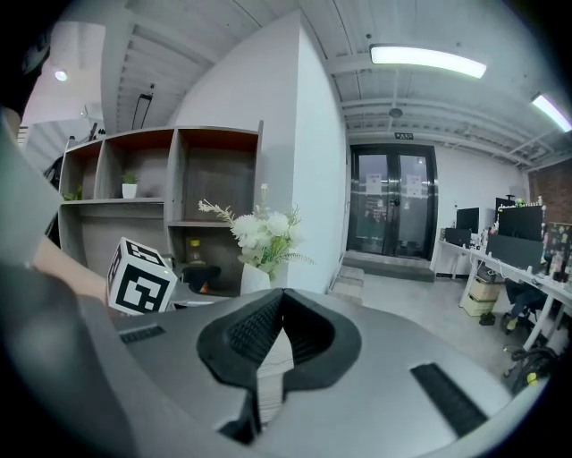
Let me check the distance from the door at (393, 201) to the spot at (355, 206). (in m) 0.82 m.
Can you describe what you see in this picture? I see an office-like room with a grey shelf unit, white flowers in a vase, a cube with a black-and-white marker, dark glass doors and desks with monitors, with my gripper in the foreground.
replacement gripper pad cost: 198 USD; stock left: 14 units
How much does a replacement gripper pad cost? A replacement gripper pad costs 198 USD.
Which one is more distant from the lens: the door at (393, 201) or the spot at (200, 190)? The door at (393, 201).
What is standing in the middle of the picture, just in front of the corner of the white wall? White flowers in a white vase
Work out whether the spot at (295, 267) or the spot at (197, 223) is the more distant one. The spot at (295, 267).
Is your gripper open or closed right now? My gripper is open.
